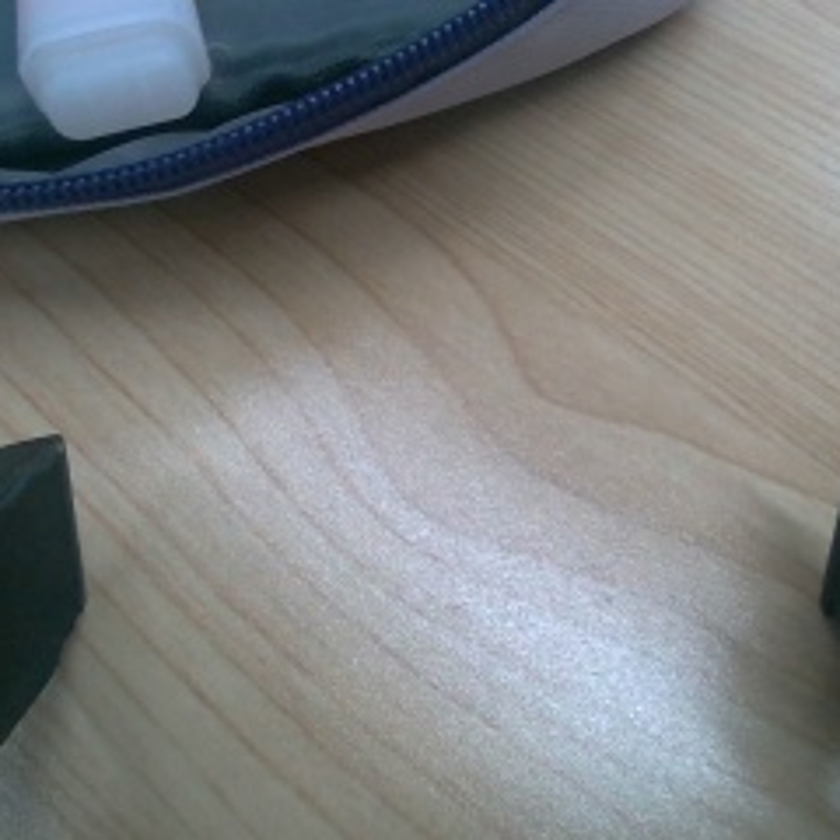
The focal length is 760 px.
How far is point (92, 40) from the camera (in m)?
0.102
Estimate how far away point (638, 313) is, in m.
0.115
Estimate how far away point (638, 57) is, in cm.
14.1
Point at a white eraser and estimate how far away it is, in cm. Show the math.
Location: (113, 57)
Endpoints: (19, 70), (208, 70)
Size in pixels = 208 - 19 = 189 px
Physical size ≈ 2.5 cm
Distance = focal length · physical size / size in pixels = 760 · 2.5 / 189 = 10.1 cm
